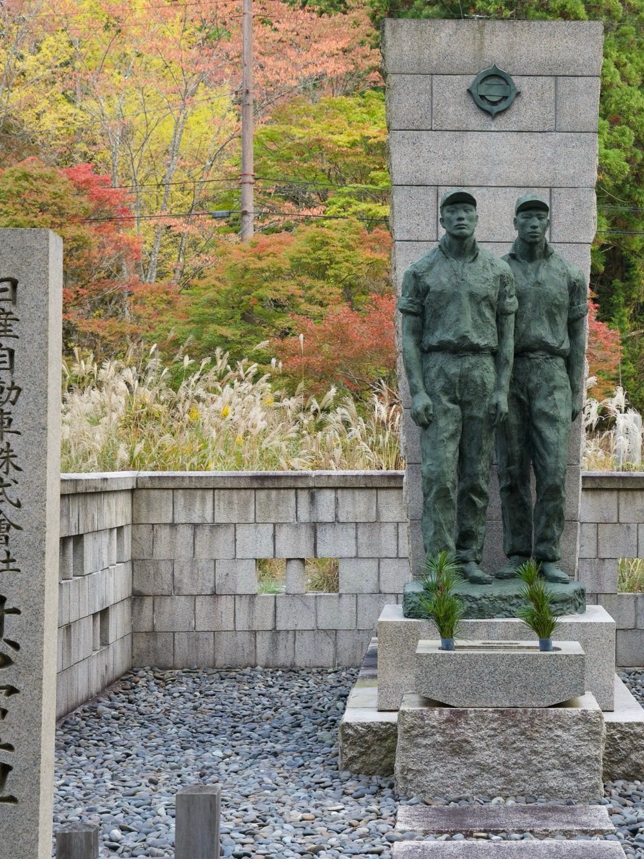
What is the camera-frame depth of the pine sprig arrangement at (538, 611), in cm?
532.8
